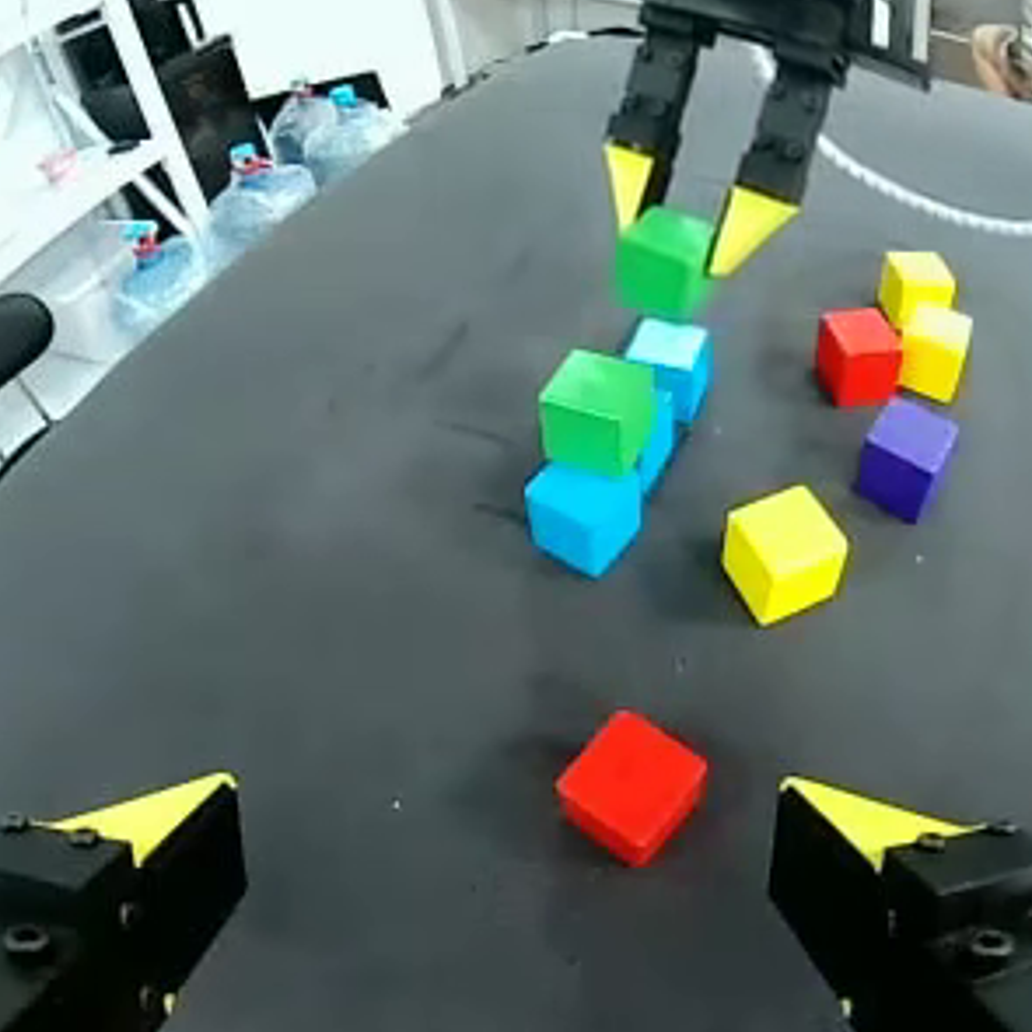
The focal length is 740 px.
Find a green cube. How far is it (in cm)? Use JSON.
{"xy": [596, 407], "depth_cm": 23.5}
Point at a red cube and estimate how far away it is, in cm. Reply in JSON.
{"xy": [627, 792], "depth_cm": 18.4}
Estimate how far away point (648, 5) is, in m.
0.216
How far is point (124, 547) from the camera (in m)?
0.315
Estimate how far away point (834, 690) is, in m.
0.220
